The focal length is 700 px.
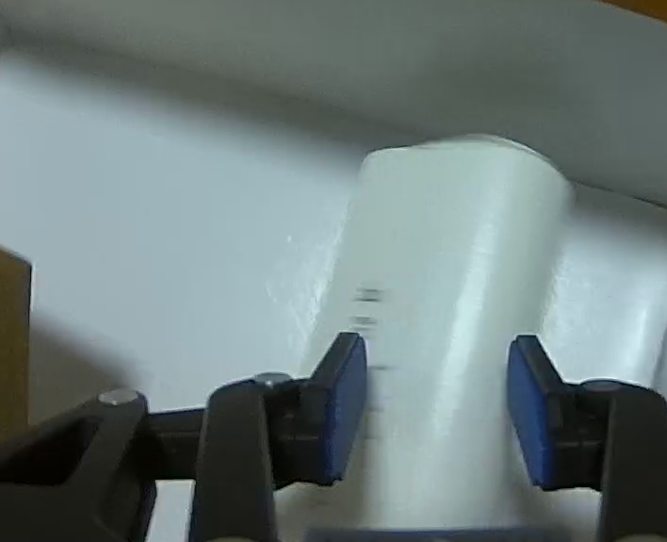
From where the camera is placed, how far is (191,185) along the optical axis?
0.749 ft

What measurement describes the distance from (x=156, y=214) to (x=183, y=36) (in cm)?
5.8

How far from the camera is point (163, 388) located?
0.214 m

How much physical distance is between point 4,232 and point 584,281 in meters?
0.198

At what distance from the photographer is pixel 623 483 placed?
70mm

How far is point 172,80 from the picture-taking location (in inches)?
9.35

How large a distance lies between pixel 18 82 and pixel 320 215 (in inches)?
5.34

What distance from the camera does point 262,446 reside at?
0.269 feet

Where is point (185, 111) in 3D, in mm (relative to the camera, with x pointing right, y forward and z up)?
(-52, 234, 53)

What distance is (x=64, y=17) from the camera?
0.231m

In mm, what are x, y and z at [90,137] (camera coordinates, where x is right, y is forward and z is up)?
(-88, 239, 45)

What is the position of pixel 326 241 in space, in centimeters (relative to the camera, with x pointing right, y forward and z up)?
(-0.2, 21.6, 0.9)

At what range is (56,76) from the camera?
24.7 centimetres

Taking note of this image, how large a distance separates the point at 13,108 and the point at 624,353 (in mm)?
231

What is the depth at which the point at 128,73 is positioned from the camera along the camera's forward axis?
24.2 cm

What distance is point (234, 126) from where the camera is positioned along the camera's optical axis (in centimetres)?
23.0
